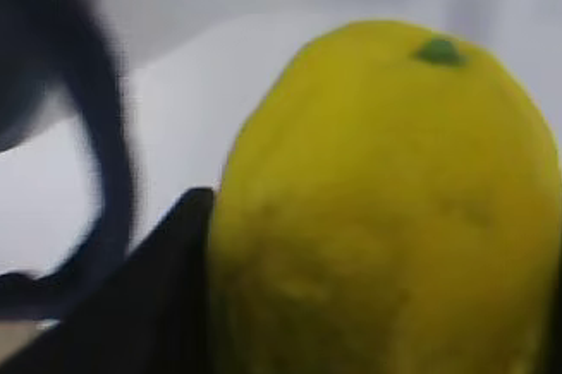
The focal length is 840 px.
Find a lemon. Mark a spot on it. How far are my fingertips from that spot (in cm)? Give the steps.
Where the fingertips would meet: at (372, 242), depth ≈ 12.1 cm
Lemon: at (385, 234), depth ≈ 9.2 cm
Ahead = object depth − fingertip depth = 9.2 − 12.1 = -2.9 cm
Right of the fingertips ≈ 0.2 cm
Down from the fingertips ≈ -0.7 cm
Distance = √(ahead² + right² + down²) = √((-2.9)² + 0.2² + (-0.7)²) = 3.0 cm
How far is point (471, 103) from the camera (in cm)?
9.8
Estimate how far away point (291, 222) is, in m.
0.094
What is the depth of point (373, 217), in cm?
9.2
